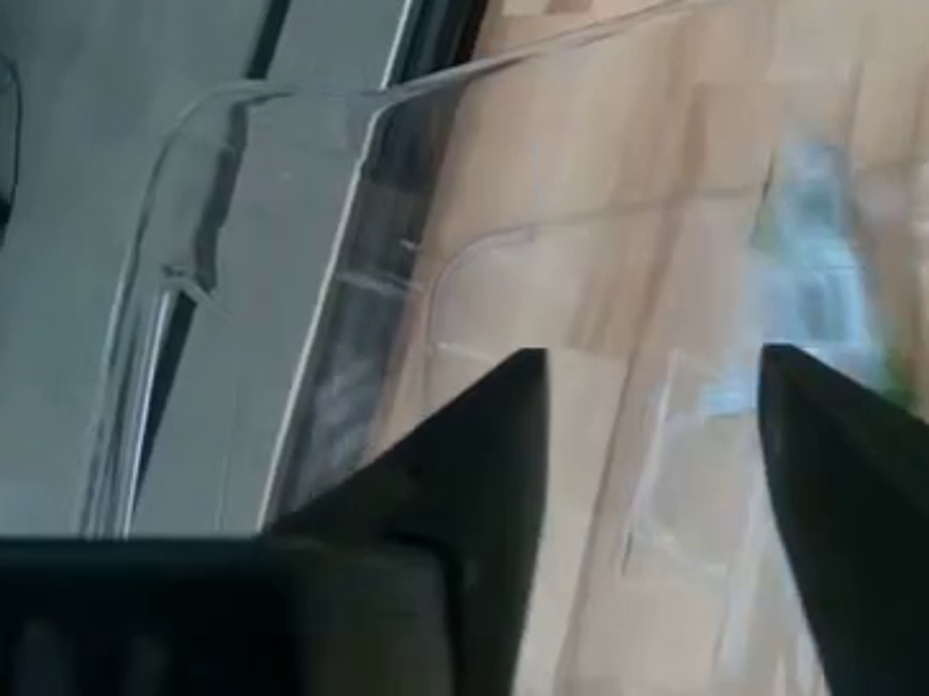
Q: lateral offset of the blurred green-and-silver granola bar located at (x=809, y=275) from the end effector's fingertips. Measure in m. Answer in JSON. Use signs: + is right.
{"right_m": 0.053}

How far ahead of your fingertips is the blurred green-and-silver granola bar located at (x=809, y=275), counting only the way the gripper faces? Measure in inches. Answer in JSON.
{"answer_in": 4.7}

